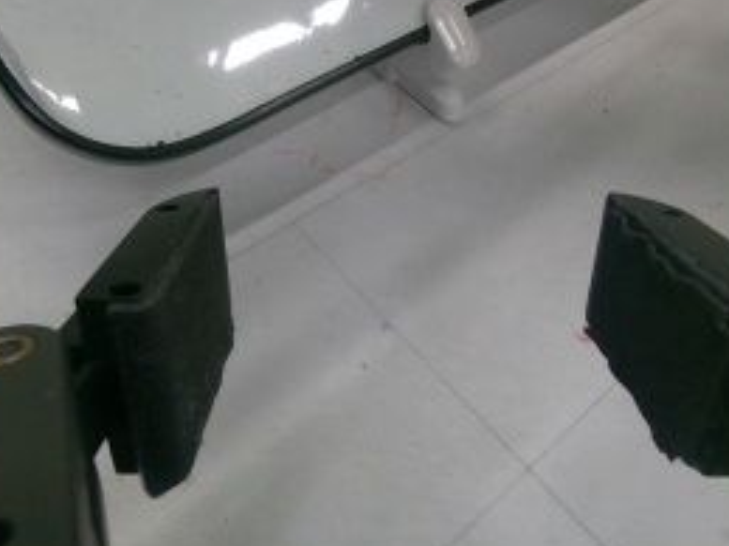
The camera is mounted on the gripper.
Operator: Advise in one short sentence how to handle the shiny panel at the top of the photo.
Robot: Grip it gently by its edge so the glossy face doesn't get scratched.
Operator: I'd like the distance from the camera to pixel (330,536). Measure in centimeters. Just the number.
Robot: 13.1
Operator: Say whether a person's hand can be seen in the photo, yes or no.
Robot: No, none is visible.
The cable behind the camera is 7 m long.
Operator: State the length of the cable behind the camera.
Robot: 7 m
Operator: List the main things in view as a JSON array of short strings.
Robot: ["two black gripper fingers", "glossy white panel with a dark edge", "white rounded peg or hook", "pale surface with thin straight lines"]
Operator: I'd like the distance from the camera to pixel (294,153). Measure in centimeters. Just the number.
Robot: 19.5
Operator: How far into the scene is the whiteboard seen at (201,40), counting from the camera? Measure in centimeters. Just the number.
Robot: 15.2
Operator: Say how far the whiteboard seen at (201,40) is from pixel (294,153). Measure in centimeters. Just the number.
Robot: 5.0
